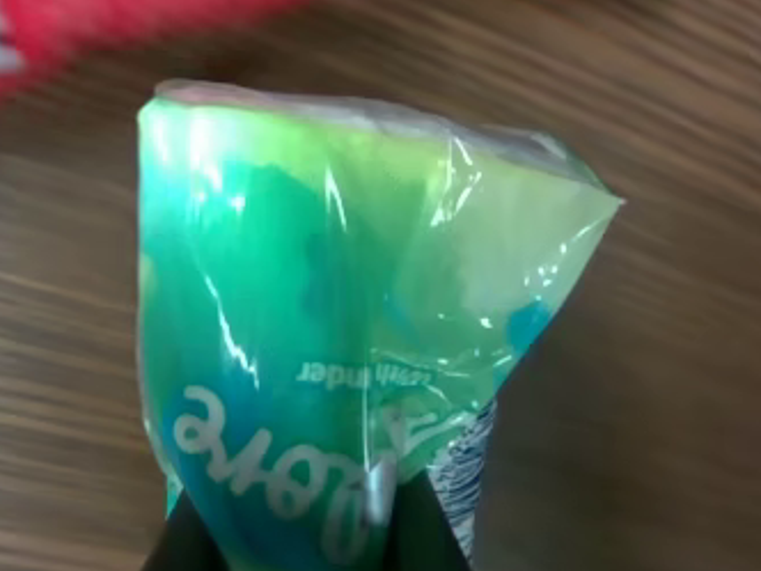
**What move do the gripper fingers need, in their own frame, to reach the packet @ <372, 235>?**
It needs 7 mm right, 39 mm up and 0 mm forward.

